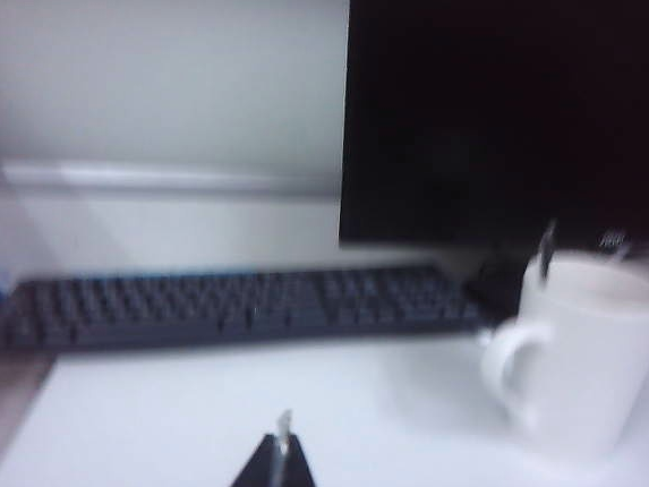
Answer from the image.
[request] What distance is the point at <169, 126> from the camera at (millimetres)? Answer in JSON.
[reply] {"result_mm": 607}
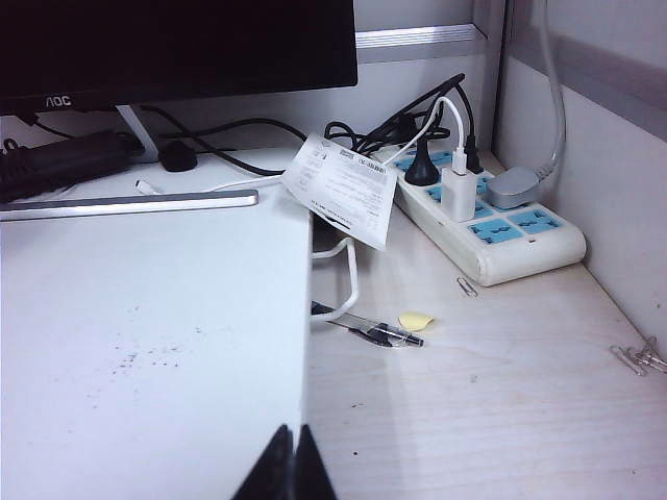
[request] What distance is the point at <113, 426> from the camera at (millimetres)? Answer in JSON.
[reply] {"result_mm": 230}
